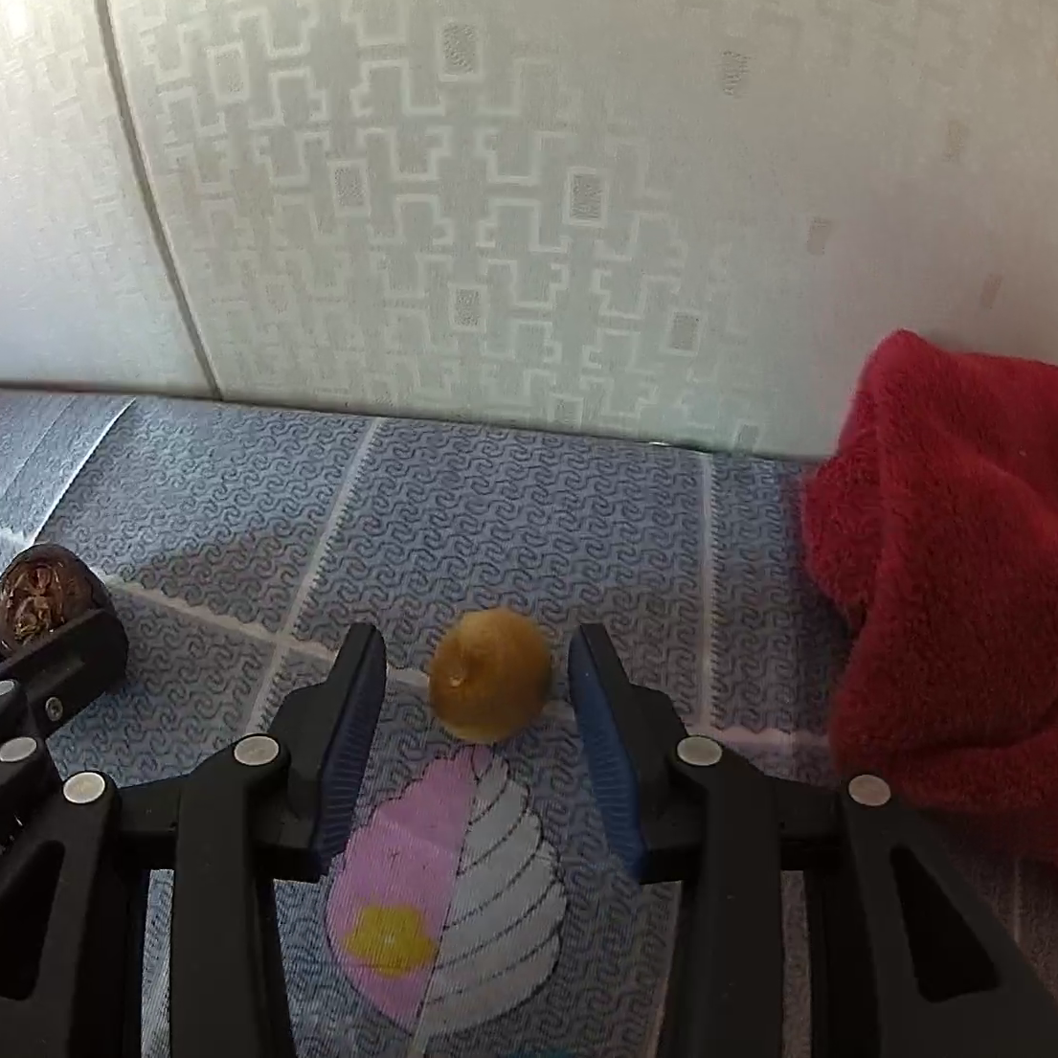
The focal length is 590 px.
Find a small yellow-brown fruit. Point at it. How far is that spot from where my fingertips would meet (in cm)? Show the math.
Where the fingertips would meet: at (480, 644), depth ≈ 12.9 cm
Small yellow-brown fruit: at (490, 674), depth ≈ 11.5 cm
Ahead = object depth − fingertip depth = 11.5 − 12.9 = -1.4 cm
Right of the fingertips ≈ 0.2 cm
Down from the fingertips ≈ 0.3 cm
Straight-line distance = √(ahead² + right² + down²) = √((-1.4)² + 0.2² + 0.3²) = 1.4 cm
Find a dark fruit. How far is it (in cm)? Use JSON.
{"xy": [42, 585], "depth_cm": 12.1}
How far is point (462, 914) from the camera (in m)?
0.100
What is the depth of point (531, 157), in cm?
12.6
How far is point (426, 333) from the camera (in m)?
0.174
